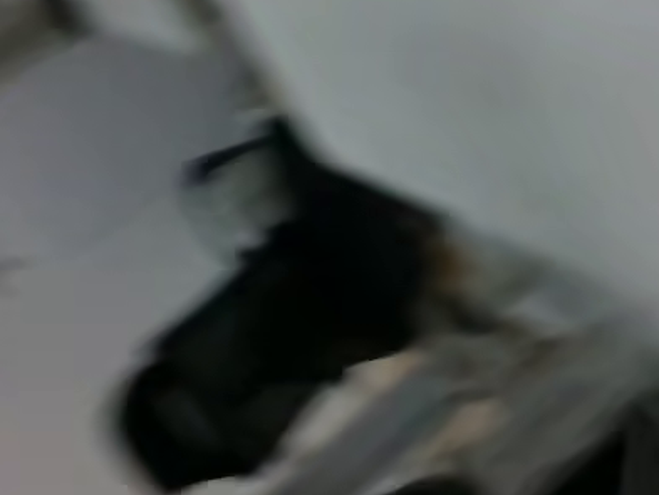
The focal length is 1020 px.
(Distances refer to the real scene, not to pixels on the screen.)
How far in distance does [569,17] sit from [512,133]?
104mm

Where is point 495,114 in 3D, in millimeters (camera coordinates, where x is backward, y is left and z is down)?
(-510, -83, -67)

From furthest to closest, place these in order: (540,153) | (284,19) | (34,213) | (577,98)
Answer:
(34,213), (284,19), (540,153), (577,98)

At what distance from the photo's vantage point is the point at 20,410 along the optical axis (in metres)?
2.600

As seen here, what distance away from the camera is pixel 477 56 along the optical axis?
0.489 metres

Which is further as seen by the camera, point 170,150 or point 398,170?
point 170,150

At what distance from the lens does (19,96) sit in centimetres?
239.8

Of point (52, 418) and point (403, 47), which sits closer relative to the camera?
point (403, 47)

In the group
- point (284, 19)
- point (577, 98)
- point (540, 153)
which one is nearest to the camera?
point (577, 98)

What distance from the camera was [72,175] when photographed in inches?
98.50

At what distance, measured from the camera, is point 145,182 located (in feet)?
8.457

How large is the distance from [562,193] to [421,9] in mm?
116

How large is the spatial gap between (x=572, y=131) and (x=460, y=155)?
0.371 feet

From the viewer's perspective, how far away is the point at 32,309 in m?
2.607

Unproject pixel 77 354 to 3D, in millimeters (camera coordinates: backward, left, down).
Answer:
(-2624, 640, 272)

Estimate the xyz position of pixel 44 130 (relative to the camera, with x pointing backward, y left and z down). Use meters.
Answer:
(-2.442, 0.682, -0.282)

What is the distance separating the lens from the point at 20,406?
8.540ft

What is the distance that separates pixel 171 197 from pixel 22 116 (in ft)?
1.363

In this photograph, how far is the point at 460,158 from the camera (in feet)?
1.884

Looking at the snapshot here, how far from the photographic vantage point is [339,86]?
644mm

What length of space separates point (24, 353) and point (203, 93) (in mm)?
805

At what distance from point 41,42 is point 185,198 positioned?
0.518 metres

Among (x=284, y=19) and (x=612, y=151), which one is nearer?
(x=612, y=151)
